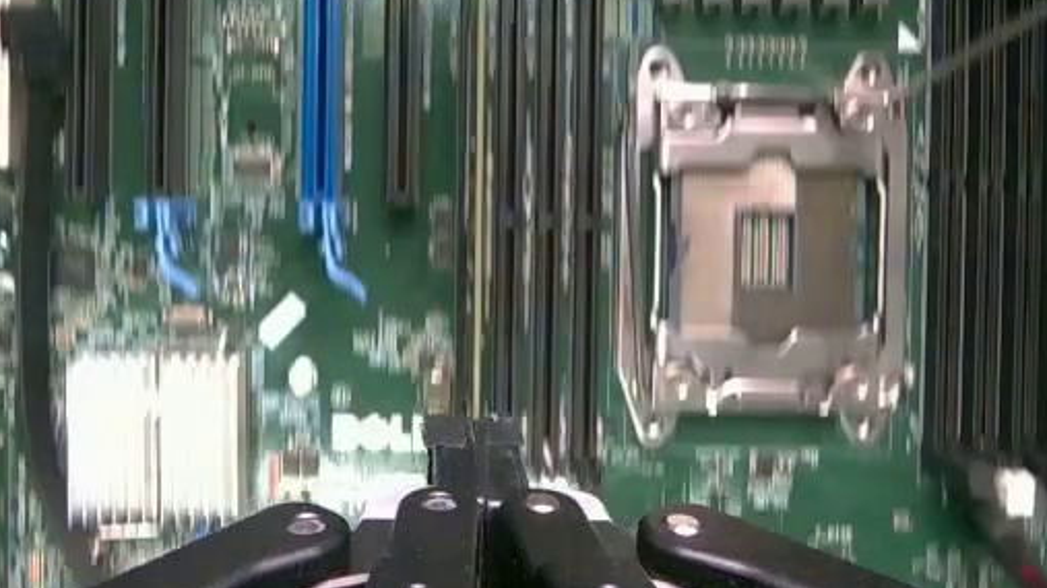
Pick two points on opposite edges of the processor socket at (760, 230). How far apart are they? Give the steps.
Actual size ≈ 8.5 cm
Edges: (760, 85), (760, 413)
Size in the image = 413 − 85 = 328 px
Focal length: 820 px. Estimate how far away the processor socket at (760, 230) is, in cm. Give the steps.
Depth = focal length × actual size / size in the image = 820 × 8.5 / 328 = 21.2 cm
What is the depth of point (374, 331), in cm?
21.5
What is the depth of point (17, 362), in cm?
21.3
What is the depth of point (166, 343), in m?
0.215
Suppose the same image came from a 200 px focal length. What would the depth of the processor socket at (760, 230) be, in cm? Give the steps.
Depth = focal length × actual size / size in the image = 200 × 8.5 / 328 = 5.2 cm
